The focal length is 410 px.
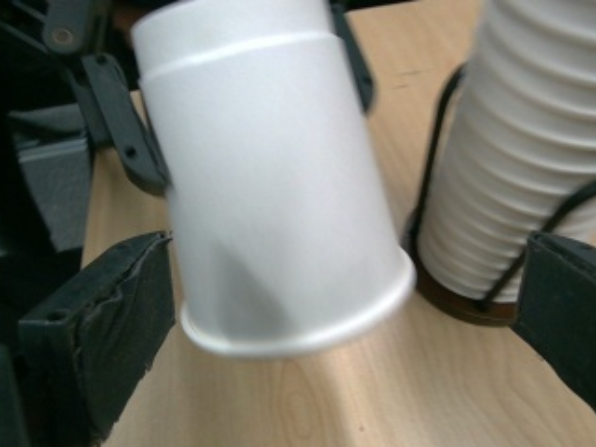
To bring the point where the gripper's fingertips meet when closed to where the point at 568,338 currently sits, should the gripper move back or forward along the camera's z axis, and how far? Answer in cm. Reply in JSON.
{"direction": "back", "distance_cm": 3.0}

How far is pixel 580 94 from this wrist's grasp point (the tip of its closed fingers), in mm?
97

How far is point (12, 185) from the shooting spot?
437 mm

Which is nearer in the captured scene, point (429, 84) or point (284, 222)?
point (284, 222)

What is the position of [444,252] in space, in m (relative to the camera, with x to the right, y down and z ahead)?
(0.086, 0.017, 0.234)

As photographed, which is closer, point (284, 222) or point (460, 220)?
point (284, 222)

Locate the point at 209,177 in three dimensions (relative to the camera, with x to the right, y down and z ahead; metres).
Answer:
(-0.021, -0.011, 0.097)

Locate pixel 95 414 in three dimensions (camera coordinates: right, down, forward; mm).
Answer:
(-33, 31, 66)

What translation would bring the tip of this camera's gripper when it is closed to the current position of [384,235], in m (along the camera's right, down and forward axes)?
(0.013, -0.003, 0.001)

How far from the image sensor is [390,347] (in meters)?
0.24

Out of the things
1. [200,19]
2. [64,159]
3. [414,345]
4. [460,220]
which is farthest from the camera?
[64,159]

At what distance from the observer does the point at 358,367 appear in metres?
0.24

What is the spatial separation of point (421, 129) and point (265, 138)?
11.79 inches

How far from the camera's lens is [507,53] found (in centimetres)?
14.2

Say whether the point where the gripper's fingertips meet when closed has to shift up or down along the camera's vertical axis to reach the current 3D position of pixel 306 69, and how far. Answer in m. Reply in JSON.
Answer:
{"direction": "up", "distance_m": 0.046}

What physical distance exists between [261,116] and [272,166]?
0.038 feet

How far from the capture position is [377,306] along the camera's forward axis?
0.11 m

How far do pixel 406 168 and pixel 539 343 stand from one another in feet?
0.84

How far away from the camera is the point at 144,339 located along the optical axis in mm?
83

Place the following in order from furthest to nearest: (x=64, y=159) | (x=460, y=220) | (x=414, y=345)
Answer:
(x=64, y=159) > (x=414, y=345) > (x=460, y=220)

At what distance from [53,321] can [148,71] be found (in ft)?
0.21

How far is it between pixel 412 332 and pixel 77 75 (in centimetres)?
21.8

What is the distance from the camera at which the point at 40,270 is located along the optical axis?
32.2cm

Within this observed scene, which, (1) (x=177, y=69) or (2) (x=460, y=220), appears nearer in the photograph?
(1) (x=177, y=69)

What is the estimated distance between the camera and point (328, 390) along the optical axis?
0.752 ft

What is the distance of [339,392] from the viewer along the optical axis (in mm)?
228

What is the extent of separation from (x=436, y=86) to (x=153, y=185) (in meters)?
0.37
